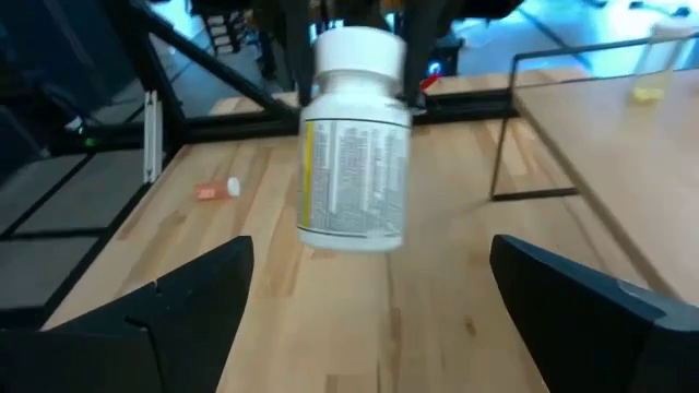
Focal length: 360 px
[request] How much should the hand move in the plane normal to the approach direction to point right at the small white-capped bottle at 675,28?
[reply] right: 233 millimeters and up: 78 millimeters
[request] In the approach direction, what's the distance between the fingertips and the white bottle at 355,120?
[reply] 48 millimeters
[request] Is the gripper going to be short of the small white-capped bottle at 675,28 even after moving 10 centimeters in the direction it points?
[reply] yep
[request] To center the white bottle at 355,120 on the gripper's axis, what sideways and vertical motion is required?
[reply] left: 8 millimeters and up: 33 millimeters
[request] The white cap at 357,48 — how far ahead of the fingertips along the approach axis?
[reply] 59 millimeters
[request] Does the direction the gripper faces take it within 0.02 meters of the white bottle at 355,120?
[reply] nope
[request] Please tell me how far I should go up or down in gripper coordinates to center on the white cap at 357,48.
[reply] up: 60 millimeters
